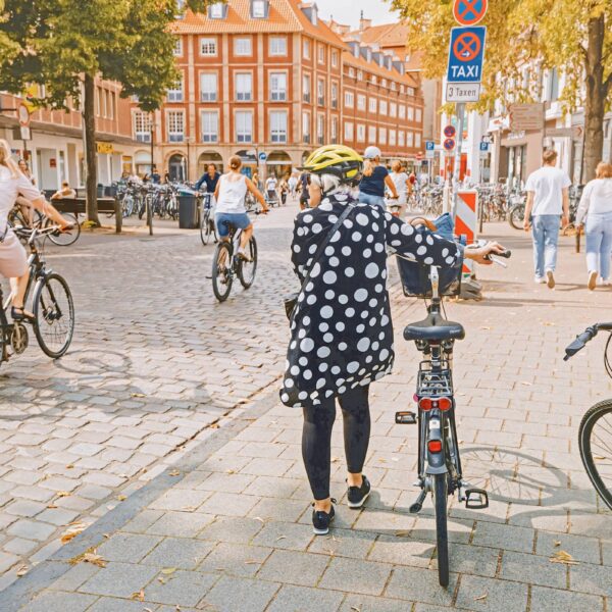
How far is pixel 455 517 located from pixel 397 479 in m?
0.55

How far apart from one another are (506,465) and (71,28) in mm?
17213

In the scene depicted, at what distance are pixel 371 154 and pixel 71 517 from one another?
10624mm

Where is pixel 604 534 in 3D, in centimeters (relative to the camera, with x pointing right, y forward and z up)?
(139, 372, -107)

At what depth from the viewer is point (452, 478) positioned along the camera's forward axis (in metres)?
3.58

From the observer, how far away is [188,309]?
997cm

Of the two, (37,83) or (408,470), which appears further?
(37,83)

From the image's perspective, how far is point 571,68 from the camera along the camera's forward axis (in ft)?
58.3

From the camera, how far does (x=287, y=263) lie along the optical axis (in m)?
14.9

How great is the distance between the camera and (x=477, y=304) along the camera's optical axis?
33.7ft

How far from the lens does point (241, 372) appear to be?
22.7ft

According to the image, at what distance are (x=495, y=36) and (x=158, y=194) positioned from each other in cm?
1460

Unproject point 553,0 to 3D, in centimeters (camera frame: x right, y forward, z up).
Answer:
(497, 1602, 613)

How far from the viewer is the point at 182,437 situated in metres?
5.24

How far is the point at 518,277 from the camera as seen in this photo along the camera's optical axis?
501 inches

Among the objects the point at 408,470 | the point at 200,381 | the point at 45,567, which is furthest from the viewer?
the point at 200,381

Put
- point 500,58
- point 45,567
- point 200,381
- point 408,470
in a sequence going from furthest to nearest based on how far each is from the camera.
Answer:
point 500,58
point 200,381
point 408,470
point 45,567

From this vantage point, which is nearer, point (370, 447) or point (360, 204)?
point (360, 204)

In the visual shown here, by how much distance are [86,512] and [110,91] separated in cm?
5217

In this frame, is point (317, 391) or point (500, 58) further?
point (500, 58)

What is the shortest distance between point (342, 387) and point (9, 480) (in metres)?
2.13

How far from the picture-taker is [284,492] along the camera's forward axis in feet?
13.9

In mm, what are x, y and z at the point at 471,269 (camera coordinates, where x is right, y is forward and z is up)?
(2239, 10773, 489)
